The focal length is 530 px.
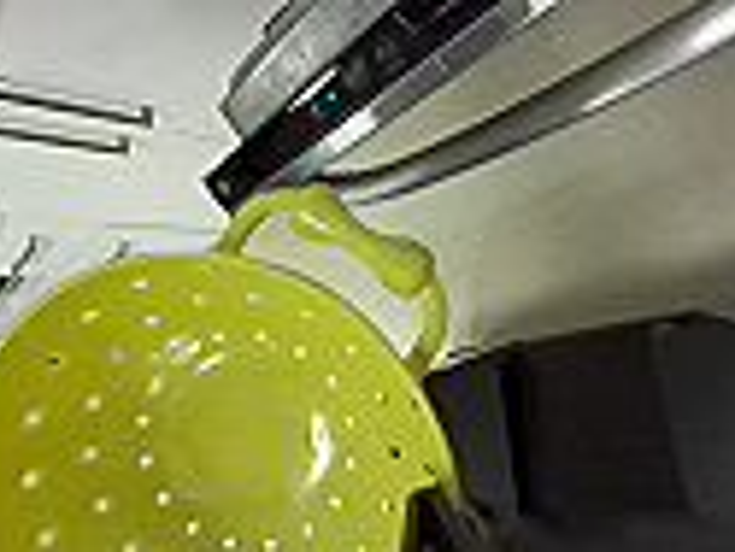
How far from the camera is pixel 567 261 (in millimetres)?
922

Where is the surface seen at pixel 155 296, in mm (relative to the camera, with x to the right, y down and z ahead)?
(-62, 6, 156)

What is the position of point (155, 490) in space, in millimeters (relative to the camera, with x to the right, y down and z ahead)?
(-66, 67, 164)

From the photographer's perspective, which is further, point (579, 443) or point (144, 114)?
point (144, 114)

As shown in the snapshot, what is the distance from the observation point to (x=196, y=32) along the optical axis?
28.93 inches

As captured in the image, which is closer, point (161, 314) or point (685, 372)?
point (161, 314)

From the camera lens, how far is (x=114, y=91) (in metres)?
0.811

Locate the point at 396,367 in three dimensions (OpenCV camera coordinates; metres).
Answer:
(0.008, 0.025, 0.145)

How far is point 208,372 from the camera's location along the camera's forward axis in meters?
0.174

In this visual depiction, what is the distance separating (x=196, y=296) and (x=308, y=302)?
34 mm

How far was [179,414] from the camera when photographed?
0.171 m

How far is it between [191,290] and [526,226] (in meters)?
0.899

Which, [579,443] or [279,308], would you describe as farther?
[579,443]

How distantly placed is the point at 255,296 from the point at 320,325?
21 millimetres

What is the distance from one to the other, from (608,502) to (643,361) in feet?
0.545

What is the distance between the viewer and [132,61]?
0.759 metres

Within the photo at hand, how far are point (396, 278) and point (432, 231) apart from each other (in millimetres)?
1005

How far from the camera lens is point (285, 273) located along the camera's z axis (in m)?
0.153

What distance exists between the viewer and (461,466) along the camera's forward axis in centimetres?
72.4

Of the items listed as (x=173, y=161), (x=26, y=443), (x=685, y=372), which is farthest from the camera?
(x=173, y=161)

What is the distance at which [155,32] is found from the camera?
0.720 metres

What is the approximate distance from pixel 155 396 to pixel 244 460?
0.115 ft

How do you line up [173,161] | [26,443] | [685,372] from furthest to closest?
[173,161] > [685,372] > [26,443]
